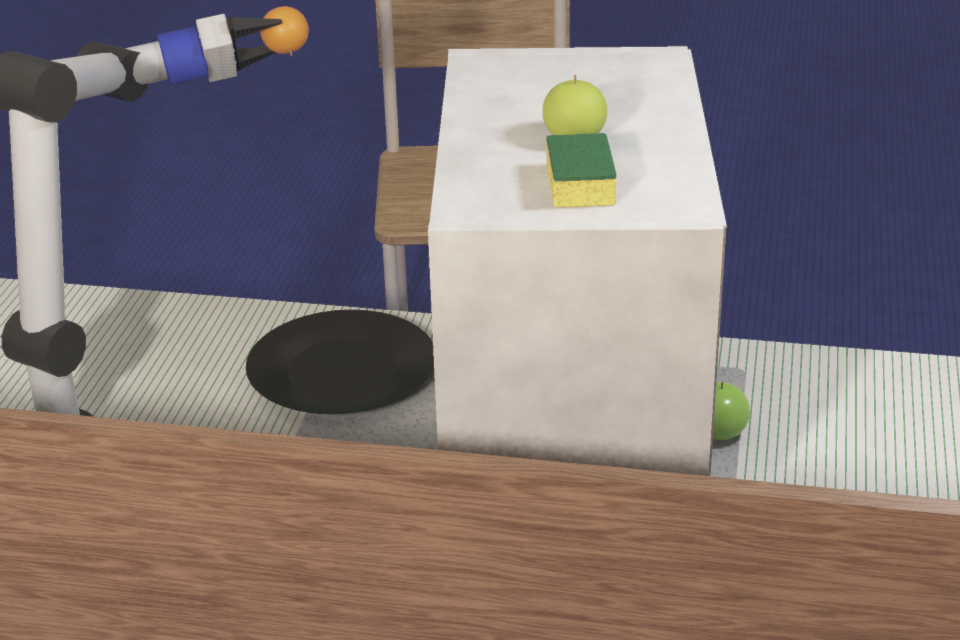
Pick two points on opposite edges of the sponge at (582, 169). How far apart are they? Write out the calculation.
Actual span ≈ 6.8 cm
Endpoints: (548, 171), (614, 168)
Apparent span = √((614 - 548)² + (171 - 168)²) = 66 px
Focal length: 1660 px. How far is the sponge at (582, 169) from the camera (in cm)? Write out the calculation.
Distance from the camera = focal length × actual span / apparent span = 1660 × 6.8 / 66 = 171.0 cm
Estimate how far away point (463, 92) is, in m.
1.974
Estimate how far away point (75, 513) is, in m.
1.527
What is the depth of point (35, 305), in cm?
198.2
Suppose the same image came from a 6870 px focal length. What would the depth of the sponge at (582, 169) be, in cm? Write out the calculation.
Distance from the camera = focal length × actual span / apparent span = 6870 × 6.8 / 66 = 707.8 cm
